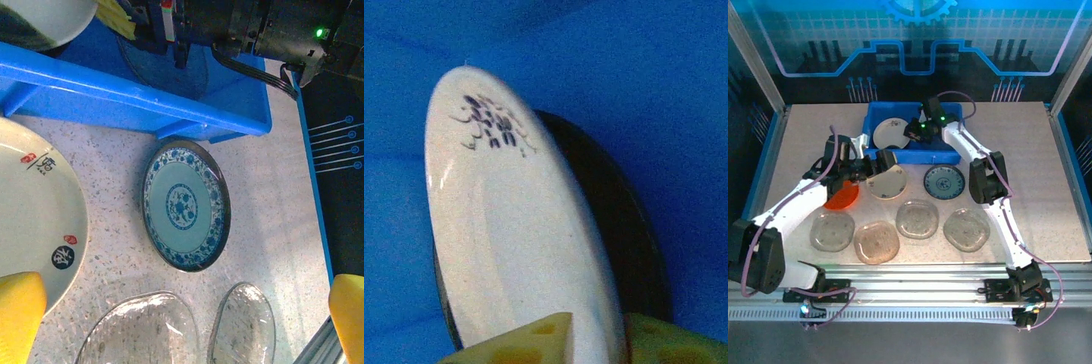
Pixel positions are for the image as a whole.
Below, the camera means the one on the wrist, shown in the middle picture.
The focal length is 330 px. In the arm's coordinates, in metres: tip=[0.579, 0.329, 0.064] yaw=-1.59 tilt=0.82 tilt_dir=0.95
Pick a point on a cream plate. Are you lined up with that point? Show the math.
Cream plate: at (519, 220)
Spot straight below the gripper: (634, 312)
Offset right in the picture ≈ -0.051 m
Offset up in the picture ≈ 0.028 m
Picture right, in the arm's axes = (cos(yaw), sin(yaw)) = (cos(-1.59), sin(-1.59)) = (-0.019, -1.000)
Picture up, in the arm's axes = (-sin(yaw), cos(yaw)) = (1.000, -0.019)
Move = offset right × picture right + offset up × picture up = -0.051 × (-0.019, -1.000) + 0.028 × (1.000, -0.019) = (0.029, 0.050) m
New position = tip + move = (0.579, 0.329) + (0.029, 0.050) = (0.608, 0.379) m
Distance to move = √(0.029² + 0.050²) = 0.058 m
Lined up (within 0.02 m)? 0.058 ≥ 0.02, so no
